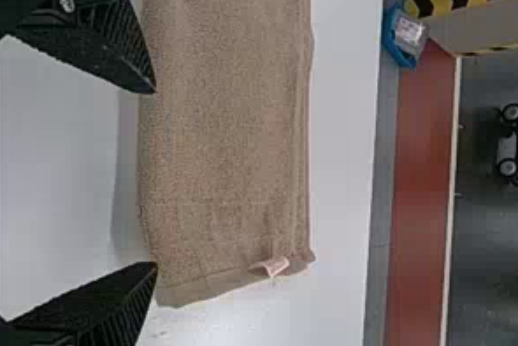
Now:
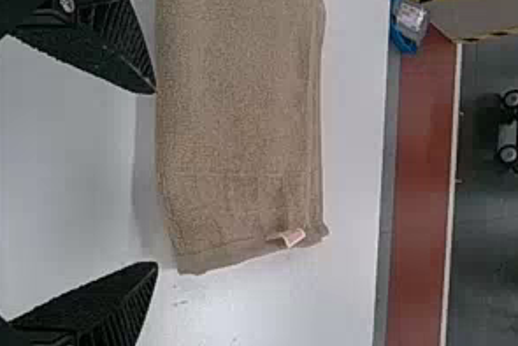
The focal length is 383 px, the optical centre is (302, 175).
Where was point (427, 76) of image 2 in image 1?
[426, 90]
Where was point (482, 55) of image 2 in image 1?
[481, 69]
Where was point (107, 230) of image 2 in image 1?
[86, 263]
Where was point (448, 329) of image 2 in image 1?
[447, 344]
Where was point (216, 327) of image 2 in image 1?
out of view
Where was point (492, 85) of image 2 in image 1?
[492, 98]
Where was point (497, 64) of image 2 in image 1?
[497, 77]
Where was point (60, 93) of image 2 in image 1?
[40, 129]
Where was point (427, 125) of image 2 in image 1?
[426, 139]
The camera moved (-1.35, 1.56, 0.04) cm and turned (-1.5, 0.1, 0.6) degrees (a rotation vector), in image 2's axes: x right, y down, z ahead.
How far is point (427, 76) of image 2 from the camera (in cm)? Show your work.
Match in image 1: (426, 90)
Lens distortion: small
Corrected for the turn = (426, 90) rotated by (1.5, -0.1, -0.6) degrees = (425, 78)
Shift in x = 425 - 427 = -2 px, too small to triangulate
Depth ≈ 245.6 cm
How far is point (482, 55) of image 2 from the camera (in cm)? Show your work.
Match in image 1: (481, 69)
Lens distortion: small
Corrected for the turn = (481, 69) rotated by (1.5, -0.1, -0.6) degrees = (480, 56)
Shift in x = 480 - 482 = -2 px, too small to triangulate
Depth ≈ 328.4 cm
